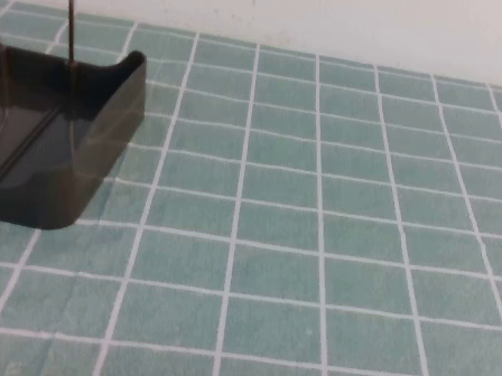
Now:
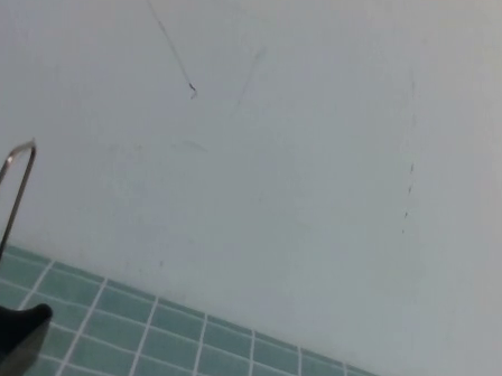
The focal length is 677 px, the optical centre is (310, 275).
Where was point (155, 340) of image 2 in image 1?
[266, 87]
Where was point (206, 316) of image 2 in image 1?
[318, 56]
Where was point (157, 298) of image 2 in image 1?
[258, 45]
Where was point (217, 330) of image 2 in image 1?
[334, 68]
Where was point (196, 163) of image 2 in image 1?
out of view
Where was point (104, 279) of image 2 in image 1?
[196, 33]
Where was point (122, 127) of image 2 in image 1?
out of view
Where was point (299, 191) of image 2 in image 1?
out of view
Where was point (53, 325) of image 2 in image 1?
[152, 82]
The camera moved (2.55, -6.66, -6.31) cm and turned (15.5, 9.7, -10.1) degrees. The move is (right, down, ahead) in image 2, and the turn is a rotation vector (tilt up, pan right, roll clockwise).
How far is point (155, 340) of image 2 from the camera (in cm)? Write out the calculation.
Match in image 1: (266, 87)
Lens distortion: small
Corrected for the turn = (266, 87) rotated by (-15.5, -9.7, 10.1) degrees = (170, 258)
Disparity in y = 258 − 340 = -82 px
Pixels from centre = 258 − 275 = -17 px
Depth = (focal length × move down − pixels from centre × move ahead) ÷ disparity = (677 × (-6.66) − (-17) × (-6.31)) ÷ (-82) = (-4508.82 − 107.27) ÷ (-82) = -4616.09 ÷ (-82) = 56.3 cm
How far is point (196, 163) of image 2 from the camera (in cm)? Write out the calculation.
Match in image 1: out of view, so can't triangulate
Depth by eye ≈ 57.8 cm
